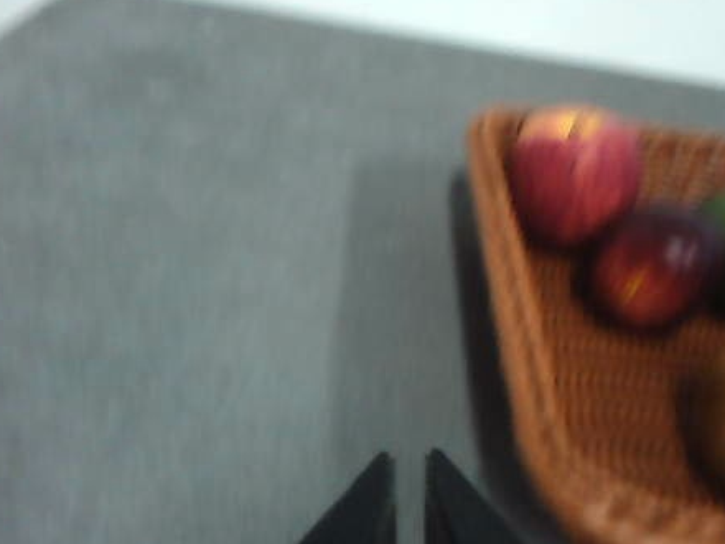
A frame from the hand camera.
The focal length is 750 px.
Would rotating the camera to the left push the red fruit at x=656, y=264 further from the centre of view?
=> yes
After exchanging the two side halves of this picture, would the right half contain the red fruit at x=656, y=264?
=> no
With col = 1 - int(2 * x / width), which index would the red apple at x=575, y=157 get, column 1 or column 0?
=> column 0
For the shortest reach from an image edge to the basket at x=590, y=384, should the arm enter from the right or left edge?
=> right
